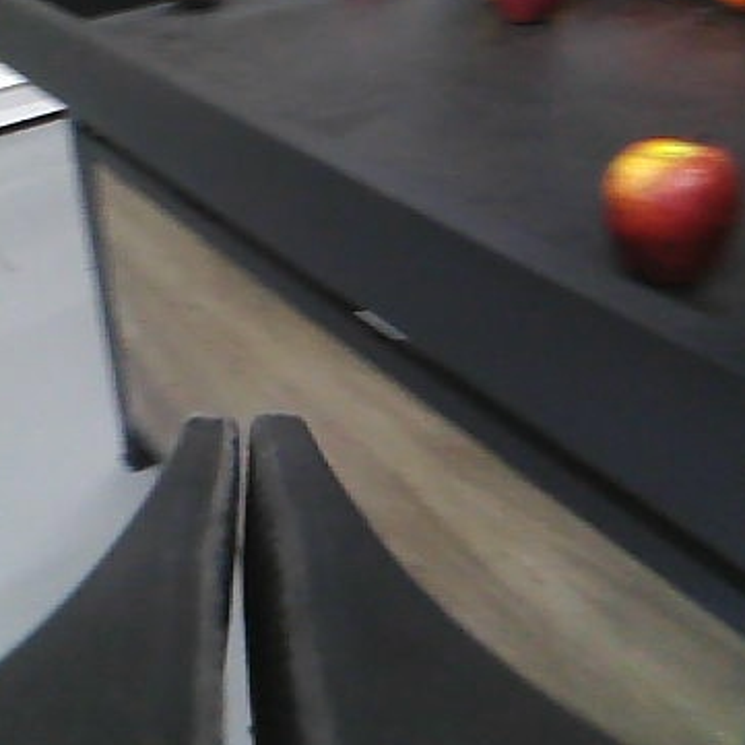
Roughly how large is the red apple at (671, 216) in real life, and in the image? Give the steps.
Actual span ~ 8.6 cm
Edge pixels: (671, 139), (671, 285)
Span in pixels = 285 - 139 = 146 px
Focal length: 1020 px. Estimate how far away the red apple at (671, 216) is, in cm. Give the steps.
Distance from the camera = focal length * actual span / span in pixels = 1020 * 8.6 / 146 = 60.1 cm
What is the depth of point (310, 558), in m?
0.085
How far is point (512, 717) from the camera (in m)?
0.063
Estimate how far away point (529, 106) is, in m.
0.899
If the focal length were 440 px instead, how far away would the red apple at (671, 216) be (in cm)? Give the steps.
Distance from the camera = focal length * actual span / span in pixels = 440 * 8.6 / 146 = 25.9 cm
